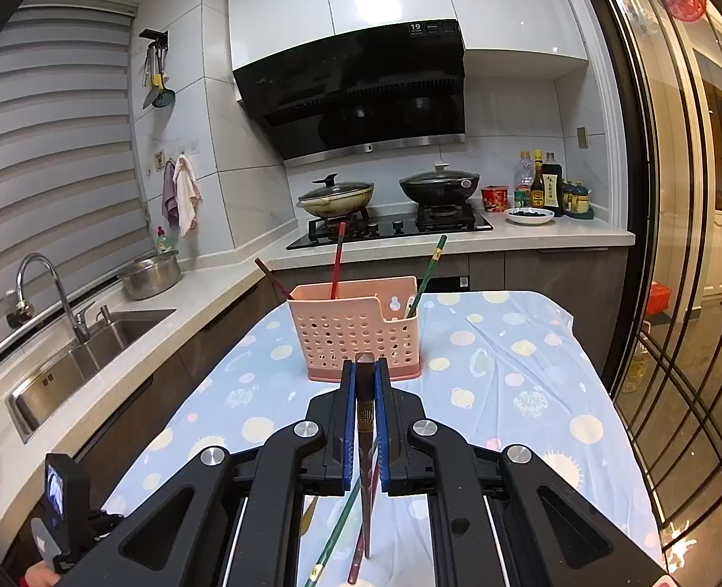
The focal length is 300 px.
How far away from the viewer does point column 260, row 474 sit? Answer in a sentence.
It's roughly 0.058m from the lens.
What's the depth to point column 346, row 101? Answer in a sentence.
I'd estimate 1.091m.
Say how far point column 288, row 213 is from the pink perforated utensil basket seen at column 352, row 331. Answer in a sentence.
My estimate is 1.245m.
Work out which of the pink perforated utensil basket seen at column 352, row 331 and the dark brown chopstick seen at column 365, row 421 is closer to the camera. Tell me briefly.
The dark brown chopstick, I think.
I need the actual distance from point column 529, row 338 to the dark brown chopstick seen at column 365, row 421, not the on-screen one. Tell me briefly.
Straight line: 0.481m.
